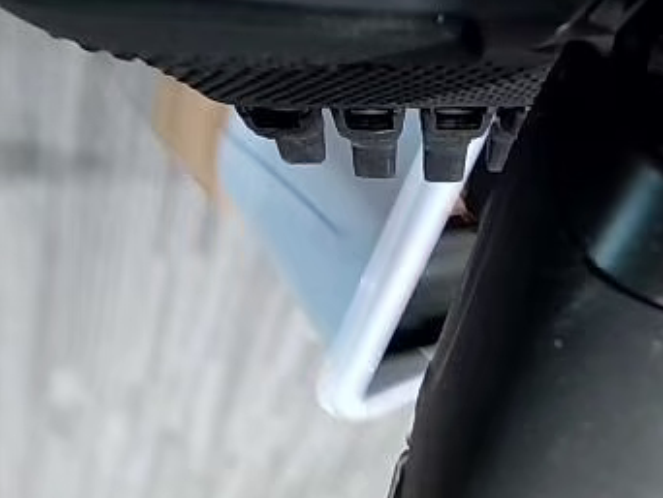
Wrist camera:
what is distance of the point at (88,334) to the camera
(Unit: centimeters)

About 94.1 cm

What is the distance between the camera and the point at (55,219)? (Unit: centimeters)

About 78.8 cm

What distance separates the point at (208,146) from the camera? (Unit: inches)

About 26.5 in

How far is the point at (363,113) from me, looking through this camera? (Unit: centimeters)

About 12.4 cm

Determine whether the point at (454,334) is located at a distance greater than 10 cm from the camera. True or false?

False

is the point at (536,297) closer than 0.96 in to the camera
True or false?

False

